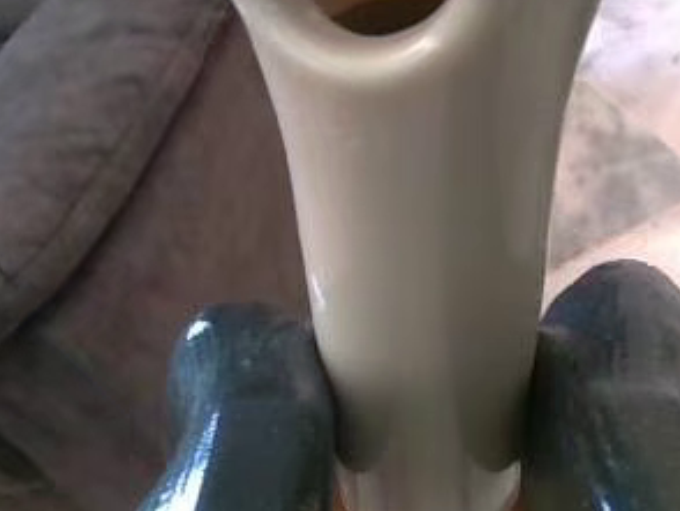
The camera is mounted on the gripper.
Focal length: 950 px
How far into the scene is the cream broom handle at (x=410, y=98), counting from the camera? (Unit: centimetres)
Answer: 6.4 centimetres.
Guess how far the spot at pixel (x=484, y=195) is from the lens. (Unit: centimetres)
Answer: 7.0 centimetres.
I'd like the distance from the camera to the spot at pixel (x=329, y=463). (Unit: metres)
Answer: 0.075 metres.
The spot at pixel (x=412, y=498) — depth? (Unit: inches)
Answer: 3.9 inches.
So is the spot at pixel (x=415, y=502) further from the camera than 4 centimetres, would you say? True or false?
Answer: True.
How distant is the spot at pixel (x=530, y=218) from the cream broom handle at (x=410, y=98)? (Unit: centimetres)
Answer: 1.7 centimetres.
